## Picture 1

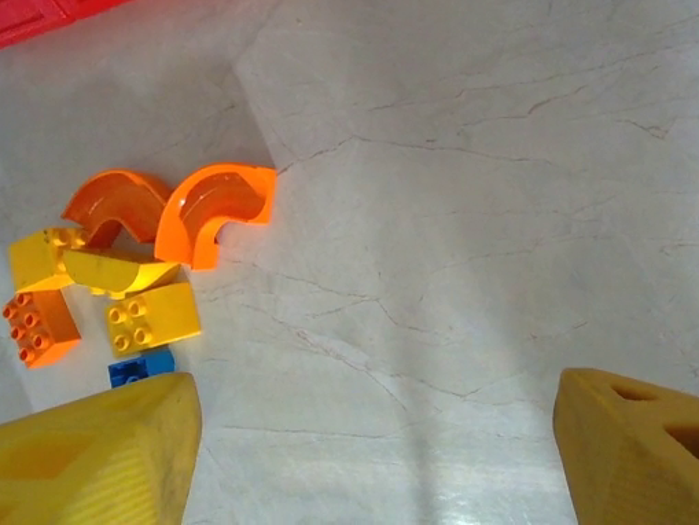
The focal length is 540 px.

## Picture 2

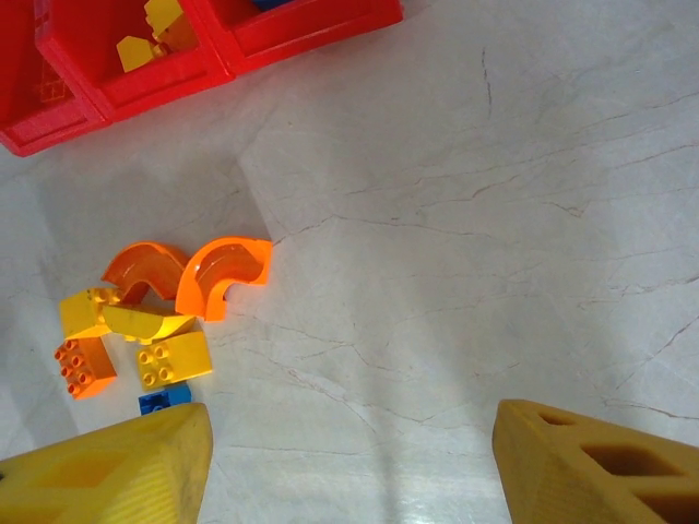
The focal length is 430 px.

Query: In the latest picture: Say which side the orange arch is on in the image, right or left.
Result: Left
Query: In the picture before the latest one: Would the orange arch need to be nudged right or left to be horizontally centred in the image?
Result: Right
